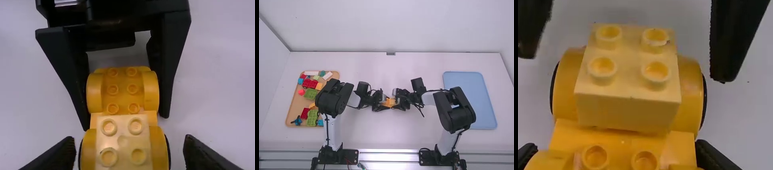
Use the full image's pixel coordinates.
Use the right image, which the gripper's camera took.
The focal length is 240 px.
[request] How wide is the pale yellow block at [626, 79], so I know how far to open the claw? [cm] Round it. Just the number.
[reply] 3
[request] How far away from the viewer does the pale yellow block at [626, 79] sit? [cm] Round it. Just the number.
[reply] 7
